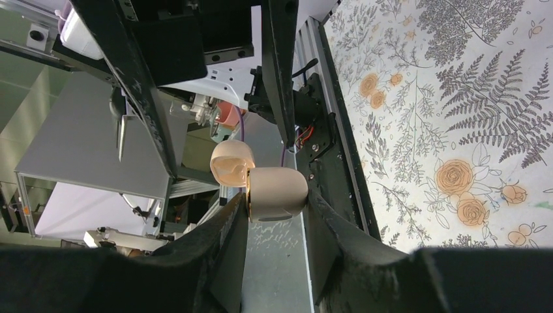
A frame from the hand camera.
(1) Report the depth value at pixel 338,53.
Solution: ~56.2 centimetres
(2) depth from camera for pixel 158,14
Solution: ~17.1 centimetres
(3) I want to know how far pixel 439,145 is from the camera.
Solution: ~32.7 centimetres
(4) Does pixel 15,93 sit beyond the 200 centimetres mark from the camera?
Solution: yes
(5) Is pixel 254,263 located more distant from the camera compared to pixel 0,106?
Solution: no
